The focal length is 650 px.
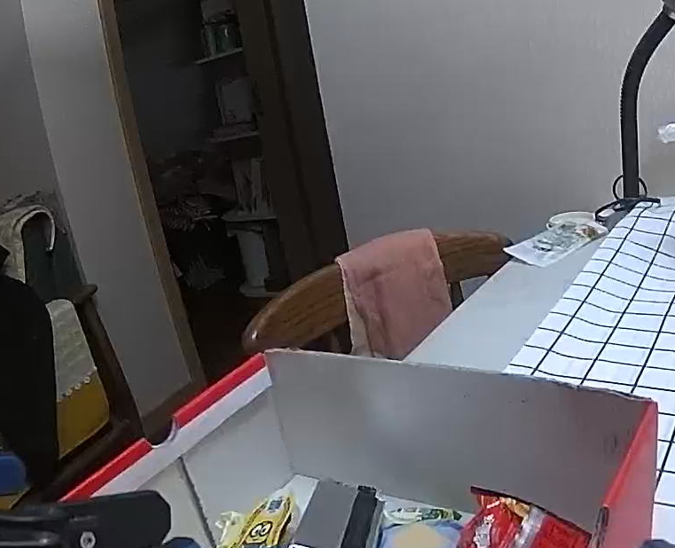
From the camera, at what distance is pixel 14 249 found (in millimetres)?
1782

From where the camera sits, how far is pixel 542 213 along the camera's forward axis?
1.159m

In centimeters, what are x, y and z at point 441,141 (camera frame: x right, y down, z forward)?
(19.0, -25.4, 122.7)

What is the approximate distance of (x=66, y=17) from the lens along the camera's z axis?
6.152 feet

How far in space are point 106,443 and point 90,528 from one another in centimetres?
190.2

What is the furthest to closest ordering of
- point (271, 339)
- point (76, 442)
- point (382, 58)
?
point (76, 442), point (382, 58), point (271, 339)

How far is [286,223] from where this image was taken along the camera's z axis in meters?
2.972

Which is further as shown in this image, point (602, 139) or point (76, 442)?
point (76, 442)

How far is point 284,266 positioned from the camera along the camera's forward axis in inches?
129.08

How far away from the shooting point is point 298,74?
9.176 ft

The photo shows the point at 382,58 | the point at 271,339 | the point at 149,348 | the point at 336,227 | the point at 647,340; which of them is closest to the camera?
the point at 647,340

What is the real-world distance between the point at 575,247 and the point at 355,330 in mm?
326

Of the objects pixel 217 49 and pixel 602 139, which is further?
pixel 217 49

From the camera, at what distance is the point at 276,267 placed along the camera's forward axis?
332.2cm

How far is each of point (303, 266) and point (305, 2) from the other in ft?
5.954

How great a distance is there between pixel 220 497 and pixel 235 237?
3097 millimetres

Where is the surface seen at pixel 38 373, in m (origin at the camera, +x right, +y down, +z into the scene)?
(-0.804, 0.234, 1.625)

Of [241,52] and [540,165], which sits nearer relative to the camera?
[540,165]

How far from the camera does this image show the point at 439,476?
16.38 inches

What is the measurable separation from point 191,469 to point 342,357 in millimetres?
125

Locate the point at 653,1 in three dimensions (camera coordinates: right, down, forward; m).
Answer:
(0.491, -0.470, 0.930)

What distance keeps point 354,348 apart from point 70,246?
1.335 meters

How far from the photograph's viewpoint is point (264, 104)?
110.79 inches
